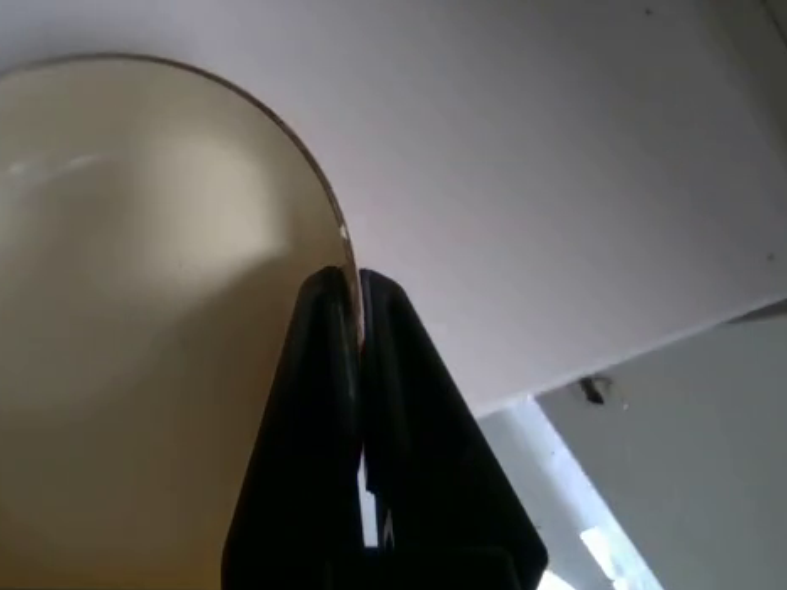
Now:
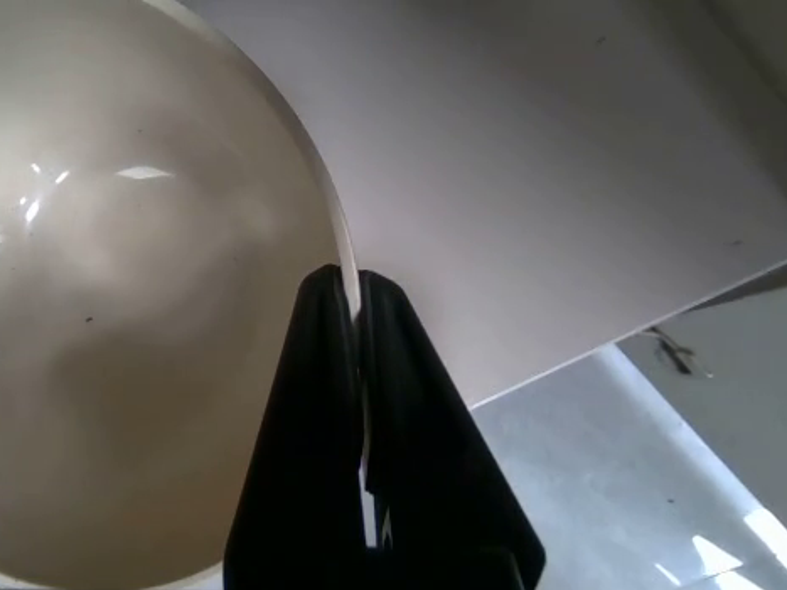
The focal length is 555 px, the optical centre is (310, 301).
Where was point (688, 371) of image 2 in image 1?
[600, 401]
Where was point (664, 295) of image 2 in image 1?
[693, 307]
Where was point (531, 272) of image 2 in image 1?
[548, 262]
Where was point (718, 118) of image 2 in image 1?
[761, 117]
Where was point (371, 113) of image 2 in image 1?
[370, 43]
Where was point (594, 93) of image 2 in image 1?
[633, 66]
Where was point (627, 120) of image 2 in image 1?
[667, 103]
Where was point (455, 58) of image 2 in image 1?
out of view
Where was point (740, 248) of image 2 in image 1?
[774, 263]
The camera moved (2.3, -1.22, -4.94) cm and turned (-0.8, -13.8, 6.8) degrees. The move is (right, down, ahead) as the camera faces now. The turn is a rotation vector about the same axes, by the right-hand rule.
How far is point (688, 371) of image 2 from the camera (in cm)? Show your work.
Same point in image 1: (600, 401)
Lens distortion: small
With the camera's turn undone = (600, 401) rotated by (0.8, 13.8, -6.8) degrees = (810, 360)
Disparity in x = 810 − 688 = 122 px
Pixels from centre = 810 − 310 = 500 px
Depth = (focal length × move right − pixels from centre × move ahead) ÷ disparity = (555 × 2.3 − 500 × (-4.94)) ÷ 122 = (1276.5 − (-2470)) ÷ 122 = 3746.5 ÷ 122 = 30.7 cm
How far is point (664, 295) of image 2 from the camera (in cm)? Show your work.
Same point in image 1: (693, 307)
Lens distortion: small
With the camera's turn undone = (693, 307) rotated by (0.8, 13.8, -6.8) degrees = (932, 234)
Disparity in x = 932 − 664 = 268 px
Pixels from centre = 932 − 310 = 622 px
Depth = (focal length × move right − pixels from centre × move ahead) ÷ disparity = (555 × 2.3 − 622 × (-4.94)) ÷ 268 = (1276.5 − (-3072.68)) ÷ 268 = 4349.18 ÷ 268 = 16.2 cm
